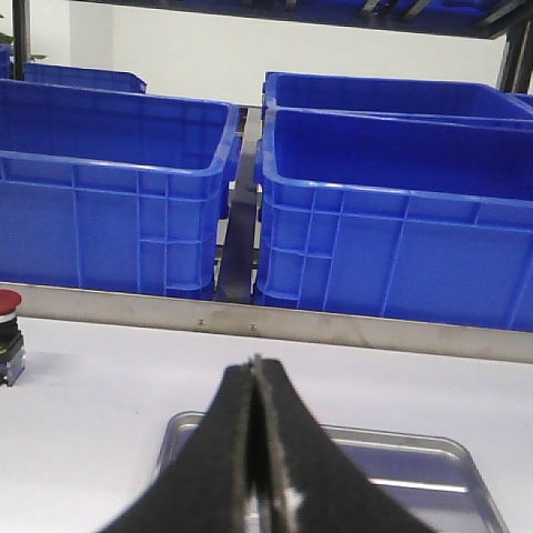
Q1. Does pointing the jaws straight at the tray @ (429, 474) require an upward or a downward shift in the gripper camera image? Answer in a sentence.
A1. Shift down, then it points at the tray @ (429, 474).

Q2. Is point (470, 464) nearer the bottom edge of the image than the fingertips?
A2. Yes.

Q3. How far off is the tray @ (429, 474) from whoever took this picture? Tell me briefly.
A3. Estimated at 40.5 centimetres.

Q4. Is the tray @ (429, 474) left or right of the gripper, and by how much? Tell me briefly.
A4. Just about 13.1 centimetres to the right.

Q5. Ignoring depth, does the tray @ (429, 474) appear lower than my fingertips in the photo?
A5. Yes.

